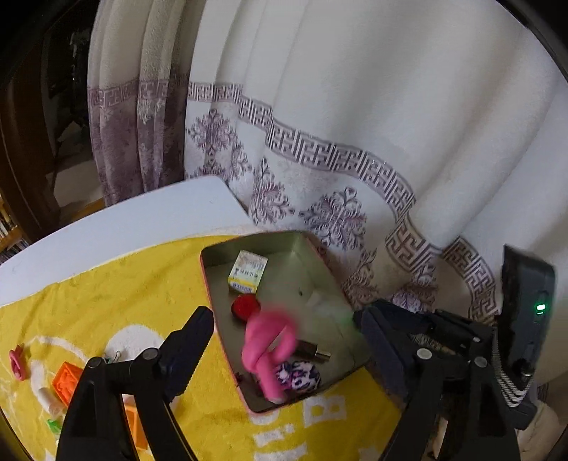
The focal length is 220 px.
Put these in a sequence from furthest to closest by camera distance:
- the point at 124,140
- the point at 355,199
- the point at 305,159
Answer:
the point at 124,140 → the point at 355,199 → the point at 305,159

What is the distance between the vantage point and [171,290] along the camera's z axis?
0.999 ft

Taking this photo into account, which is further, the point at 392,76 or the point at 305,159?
the point at 305,159

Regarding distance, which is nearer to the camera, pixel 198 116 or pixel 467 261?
pixel 467 261

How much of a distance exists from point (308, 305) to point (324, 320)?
0.105ft

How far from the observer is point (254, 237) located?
0.338 m

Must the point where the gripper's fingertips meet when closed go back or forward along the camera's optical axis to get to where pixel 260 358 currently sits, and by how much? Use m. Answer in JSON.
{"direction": "forward", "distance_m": 0.082}

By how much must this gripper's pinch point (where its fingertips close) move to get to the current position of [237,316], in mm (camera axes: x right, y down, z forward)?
(-65, 56, 140)

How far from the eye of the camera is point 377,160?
268 millimetres

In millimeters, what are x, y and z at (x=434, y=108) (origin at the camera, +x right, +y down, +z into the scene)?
(172, -161, 169)

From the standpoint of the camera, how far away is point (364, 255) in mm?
351

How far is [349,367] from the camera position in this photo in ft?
0.842

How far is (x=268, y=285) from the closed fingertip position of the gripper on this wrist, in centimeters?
19.6

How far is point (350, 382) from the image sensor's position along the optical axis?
26.6 cm

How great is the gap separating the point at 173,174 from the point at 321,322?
1.869 ft

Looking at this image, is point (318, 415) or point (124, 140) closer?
point (318, 415)

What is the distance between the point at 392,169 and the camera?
259 mm

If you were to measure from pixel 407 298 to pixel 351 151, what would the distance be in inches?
10.46

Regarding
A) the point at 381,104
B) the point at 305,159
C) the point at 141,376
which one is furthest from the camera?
the point at 305,159

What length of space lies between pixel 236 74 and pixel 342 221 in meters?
0.393

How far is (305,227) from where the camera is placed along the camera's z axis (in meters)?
0.394

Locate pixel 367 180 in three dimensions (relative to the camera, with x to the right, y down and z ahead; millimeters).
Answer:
(121, -101, 298)

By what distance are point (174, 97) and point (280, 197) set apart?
393 millimetres

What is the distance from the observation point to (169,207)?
41.6cm

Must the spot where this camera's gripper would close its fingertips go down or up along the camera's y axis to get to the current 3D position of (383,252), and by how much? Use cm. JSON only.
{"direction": "up", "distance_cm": 2.9}

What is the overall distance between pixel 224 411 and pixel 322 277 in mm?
241

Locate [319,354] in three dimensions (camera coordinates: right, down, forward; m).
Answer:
(0.043, 0.142, 0.258)
